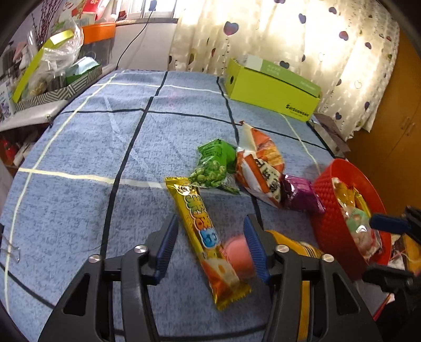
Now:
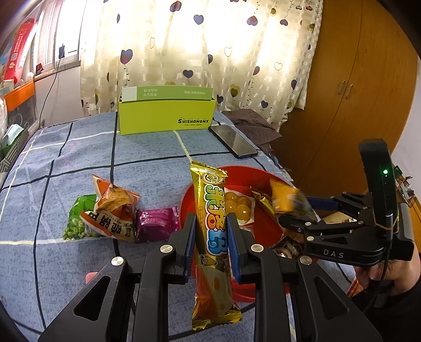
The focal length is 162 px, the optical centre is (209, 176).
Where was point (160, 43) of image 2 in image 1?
[262, 28]
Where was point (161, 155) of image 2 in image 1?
[278, 131]
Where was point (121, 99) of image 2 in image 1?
[244, 64]
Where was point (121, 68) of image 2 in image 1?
[222, 38]
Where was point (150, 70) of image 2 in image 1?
[251, 49]
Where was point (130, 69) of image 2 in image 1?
[232, 41]
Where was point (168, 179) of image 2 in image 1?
[292, 155]
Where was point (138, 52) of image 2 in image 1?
[244, 28]
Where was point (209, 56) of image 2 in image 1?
[303, 55]
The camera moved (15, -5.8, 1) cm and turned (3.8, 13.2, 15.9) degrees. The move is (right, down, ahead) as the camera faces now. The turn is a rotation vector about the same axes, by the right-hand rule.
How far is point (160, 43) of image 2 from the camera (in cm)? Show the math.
Same point in image 1: (262, 28)
Lens distortion: too large to triangulate
Depth ≈ 49.9 cm
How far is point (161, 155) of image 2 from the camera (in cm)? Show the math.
Same point in image 1: (278, 131)
Lens distortion: too large to triangulate
Depth ≈ 34.3 cm
